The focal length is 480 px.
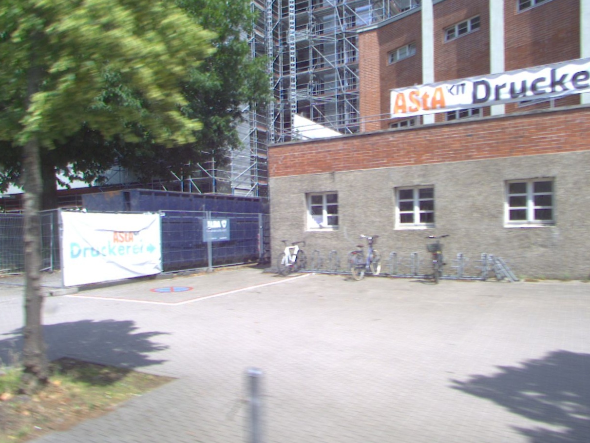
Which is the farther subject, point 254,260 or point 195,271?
point 254,260

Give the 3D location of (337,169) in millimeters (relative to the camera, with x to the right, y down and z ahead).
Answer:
(1320, -1541, 14812)

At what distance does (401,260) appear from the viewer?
13738 mm

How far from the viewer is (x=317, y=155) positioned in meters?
15.2

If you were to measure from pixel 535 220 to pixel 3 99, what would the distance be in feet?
39.3

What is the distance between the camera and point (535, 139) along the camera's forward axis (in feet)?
39.9

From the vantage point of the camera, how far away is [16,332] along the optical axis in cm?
712

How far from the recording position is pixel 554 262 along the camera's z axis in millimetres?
11879

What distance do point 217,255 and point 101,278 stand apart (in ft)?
18.8

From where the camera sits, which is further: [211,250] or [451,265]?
[211,250]

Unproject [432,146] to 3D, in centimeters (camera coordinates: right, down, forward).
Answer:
(382, -199, 1340)

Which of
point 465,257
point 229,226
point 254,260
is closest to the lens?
point 465,257

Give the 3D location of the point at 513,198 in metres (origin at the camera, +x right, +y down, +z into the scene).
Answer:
(5.73, -0.56, 12.63)

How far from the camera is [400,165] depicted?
45.5 ft

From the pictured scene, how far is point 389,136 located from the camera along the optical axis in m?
14.0

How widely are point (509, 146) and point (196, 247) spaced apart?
33.7ft

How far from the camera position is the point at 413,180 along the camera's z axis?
13.6 m

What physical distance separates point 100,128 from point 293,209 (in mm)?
11038

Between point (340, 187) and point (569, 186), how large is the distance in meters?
6.09

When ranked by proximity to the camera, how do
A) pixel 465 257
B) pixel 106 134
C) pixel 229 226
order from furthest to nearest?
pixel 229 226 > pixel 465 257 > pixel 106 134

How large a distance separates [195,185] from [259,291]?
2262 cm

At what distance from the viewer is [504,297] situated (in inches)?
378

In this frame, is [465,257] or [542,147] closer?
[542,147]
